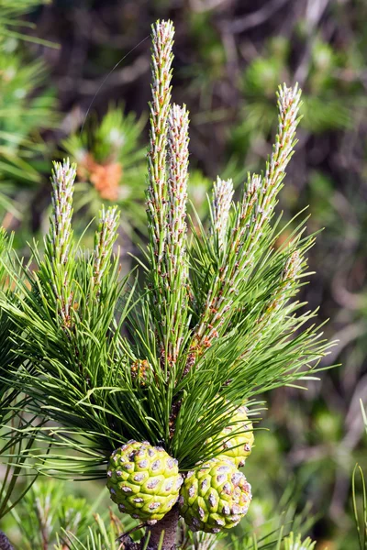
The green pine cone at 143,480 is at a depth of 0.74 metres.
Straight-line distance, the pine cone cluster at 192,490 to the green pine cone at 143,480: 0.05 metres.
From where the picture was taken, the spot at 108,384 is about 0.77 metres away.
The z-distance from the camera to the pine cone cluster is 0.77 metres.
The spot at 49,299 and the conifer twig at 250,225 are 0.17 metres apart.
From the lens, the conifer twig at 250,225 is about 0.77 metres away.
